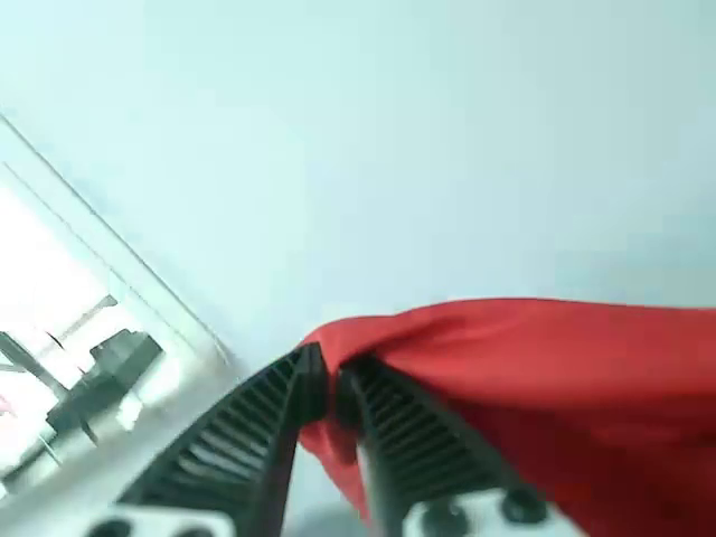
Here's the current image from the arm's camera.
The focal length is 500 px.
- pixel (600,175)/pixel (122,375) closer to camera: pixel (600,175)
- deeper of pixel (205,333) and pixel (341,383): pixel (205,333)
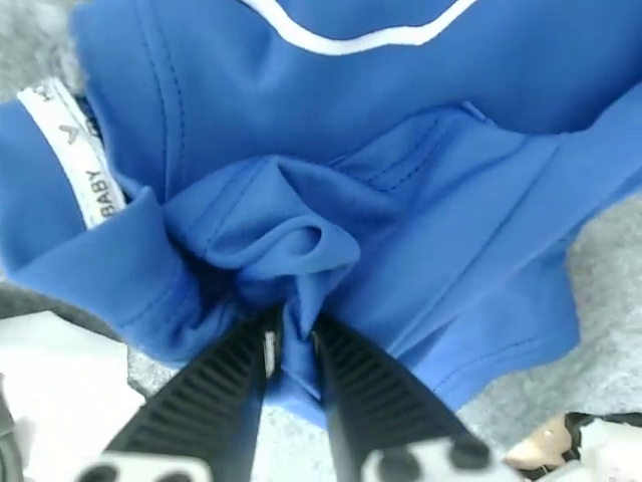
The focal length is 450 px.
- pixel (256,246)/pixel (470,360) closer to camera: pixel (256,246)
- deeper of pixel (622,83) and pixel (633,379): pixel (633,379)
